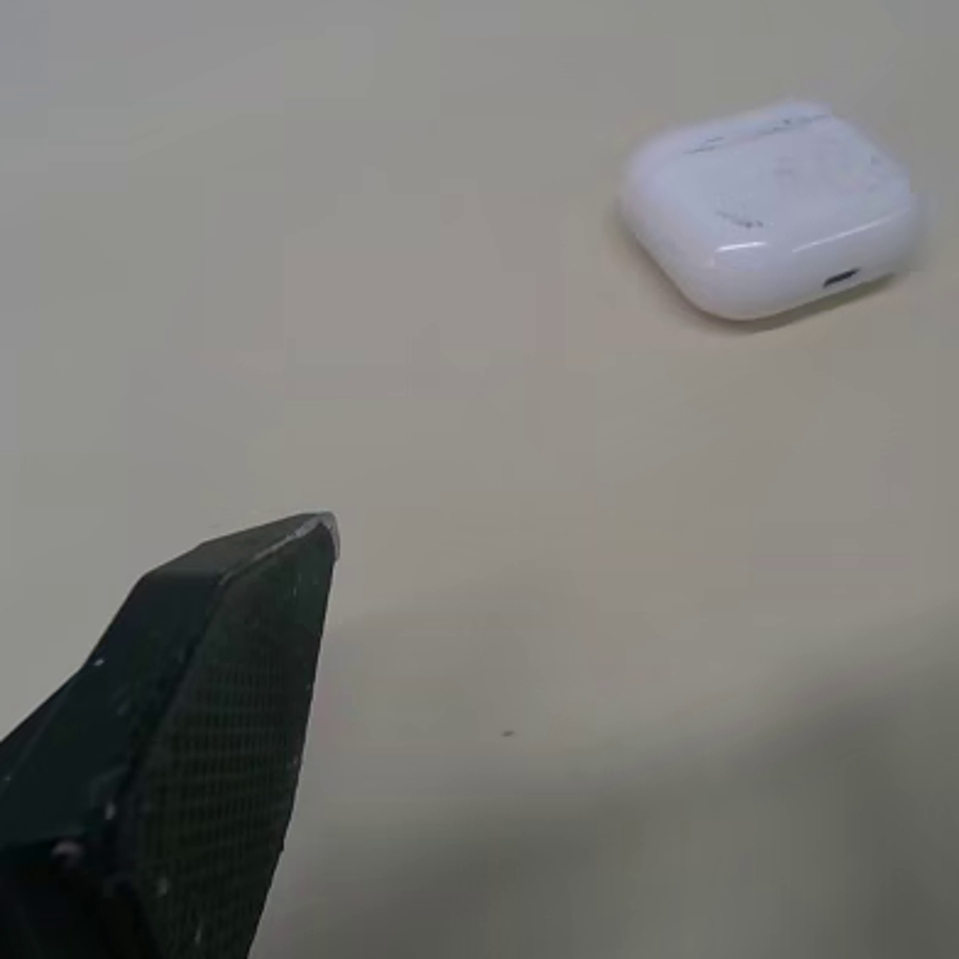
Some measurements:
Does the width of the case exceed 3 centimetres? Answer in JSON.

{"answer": true}

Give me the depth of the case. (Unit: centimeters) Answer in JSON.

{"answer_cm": 17.3}

